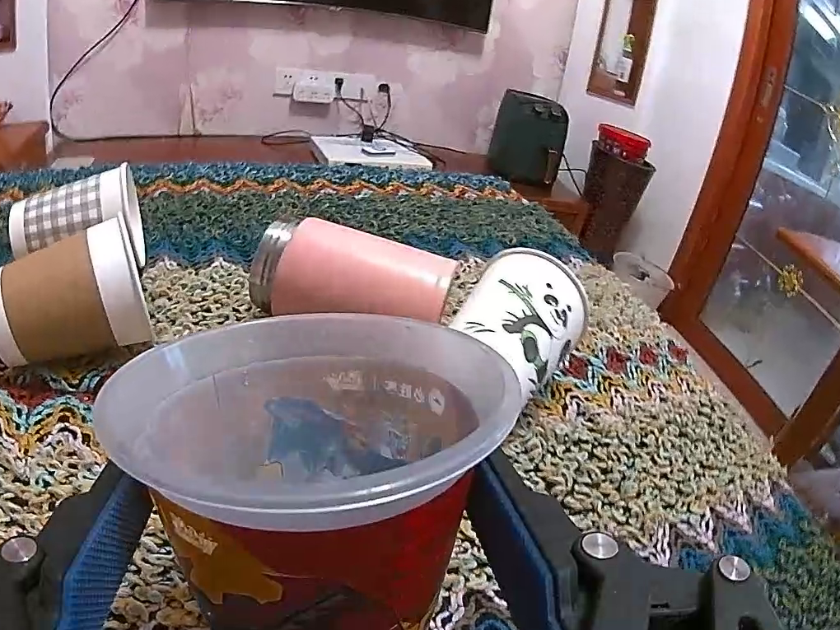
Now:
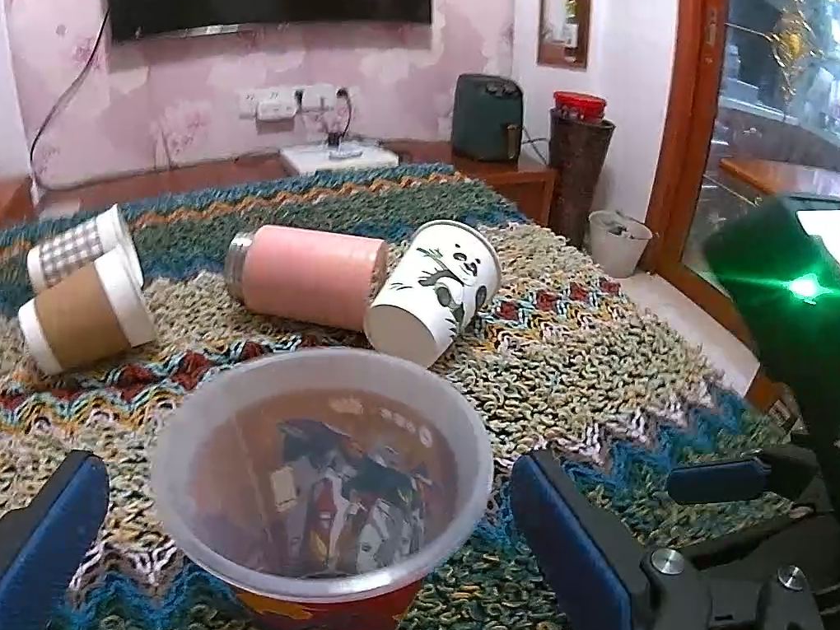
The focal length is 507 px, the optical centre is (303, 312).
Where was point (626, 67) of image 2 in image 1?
[675, 111]
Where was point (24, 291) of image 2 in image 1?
[3, 251]
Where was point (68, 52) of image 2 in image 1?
[107, 1]
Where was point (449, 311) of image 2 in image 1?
[533, 369]
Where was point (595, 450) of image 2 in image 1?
[664, 558]
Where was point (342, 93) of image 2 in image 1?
[383, 87]
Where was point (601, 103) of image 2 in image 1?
[645, 143]
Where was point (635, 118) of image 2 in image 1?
[675, 164]
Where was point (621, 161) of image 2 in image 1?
[653, 205]
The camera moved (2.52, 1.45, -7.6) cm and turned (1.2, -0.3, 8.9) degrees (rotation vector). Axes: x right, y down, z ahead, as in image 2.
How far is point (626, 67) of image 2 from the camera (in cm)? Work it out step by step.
In image 1: (675, 111)
Lens distortion: too large to triangulate
Depth by eye: about 154.8 cm
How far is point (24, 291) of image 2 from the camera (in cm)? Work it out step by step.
In image 1: (3, 251)
Lens distortion: too large to triangulate
Depth by eye: about 42.1 cm
